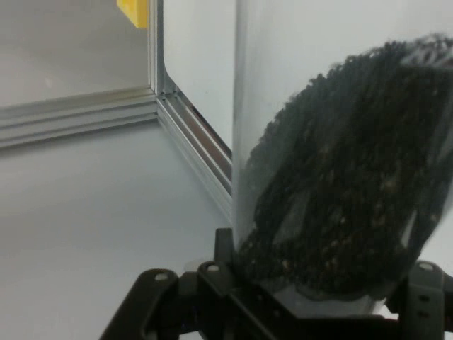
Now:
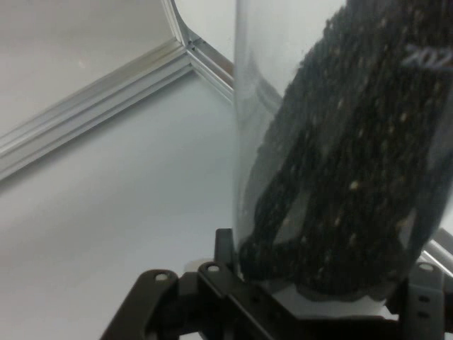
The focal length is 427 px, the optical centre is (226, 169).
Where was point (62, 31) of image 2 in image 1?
[39, 47]
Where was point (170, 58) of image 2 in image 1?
[139, 101]
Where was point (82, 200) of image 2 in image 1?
[4, 206]
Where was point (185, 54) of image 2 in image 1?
[155, 102]
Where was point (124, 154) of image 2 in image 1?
[64, 174]
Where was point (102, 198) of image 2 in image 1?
[27, 209]
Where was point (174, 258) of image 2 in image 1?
[84, 287]
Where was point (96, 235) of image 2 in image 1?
[7, 244]
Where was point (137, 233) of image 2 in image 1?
[53, 253]
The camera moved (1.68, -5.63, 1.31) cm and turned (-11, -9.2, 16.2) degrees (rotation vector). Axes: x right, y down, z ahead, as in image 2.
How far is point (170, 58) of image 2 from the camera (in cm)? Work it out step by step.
Match in image 1: (139, 101)
Lens distortion: small
Corrected for the turn = (139, 101) rotated by (11, 9.2, -16.2) degrees = (178, 35)
Parallax in y = 35 - 58 = -23 px
Pixels from centre = 35 - 169 = -134 px
Depth = (focal length · move down - pixels from centre · move ahead) / parallax = (427 · (-5.63) - (-134) · 1.31) / (-23) = (-2404.01 - (-175.54)) / (-23) = -2228.47 / (-23) = 96.9 cm
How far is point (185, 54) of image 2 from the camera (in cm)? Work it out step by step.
Match in image 1: (155, 102)
Lens distortion: small
Corrected for the turn = (155, 102) rotated by (11, 9.2, -16.2) degrees = (194, 31)
Parallax in y = 31 - 54 = -23 px
Pixels from centre = 31 - 169 = -138 px
Depth = (focal length · move down - pixels from centre · move ahead) / parallax = (427 · (-5.63) - (-138) · 1.31) / (-23) = (-2404.01 - (-180.78)) / (-23) = -2223.23 / (-23) = 96.7 cm
